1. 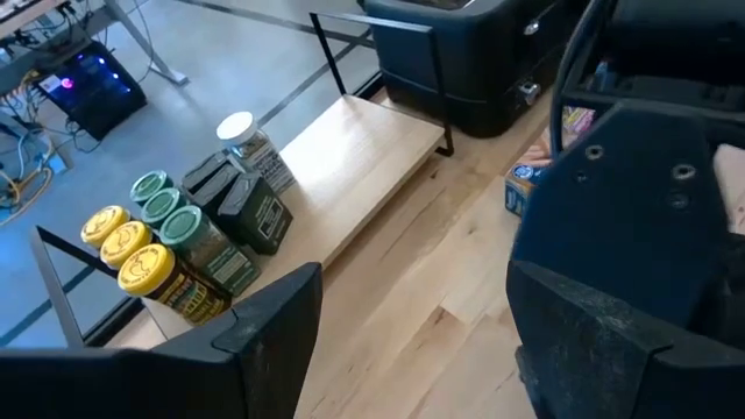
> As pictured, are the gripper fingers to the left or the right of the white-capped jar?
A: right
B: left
A: right
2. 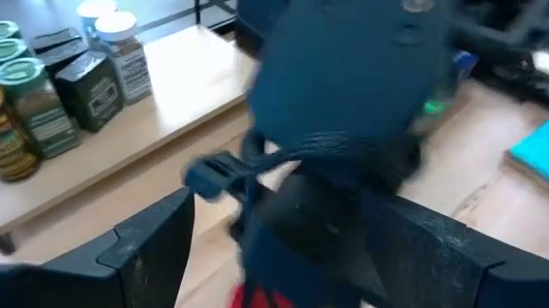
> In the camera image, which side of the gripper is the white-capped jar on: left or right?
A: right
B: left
B: left
